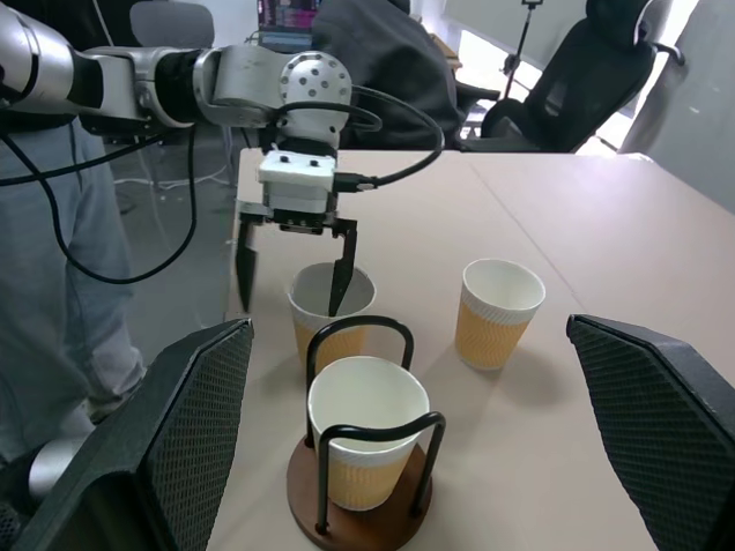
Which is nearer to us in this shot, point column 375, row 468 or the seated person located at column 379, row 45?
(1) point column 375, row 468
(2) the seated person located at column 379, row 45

(1) point column 375, row 468

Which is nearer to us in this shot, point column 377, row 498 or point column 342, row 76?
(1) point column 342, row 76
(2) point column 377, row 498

(2) point column 377, row 498

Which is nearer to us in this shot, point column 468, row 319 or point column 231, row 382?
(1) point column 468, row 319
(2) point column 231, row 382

(2) point column 231, row 382

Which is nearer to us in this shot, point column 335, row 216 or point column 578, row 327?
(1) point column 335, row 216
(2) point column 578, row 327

(2) point column 578, row 327

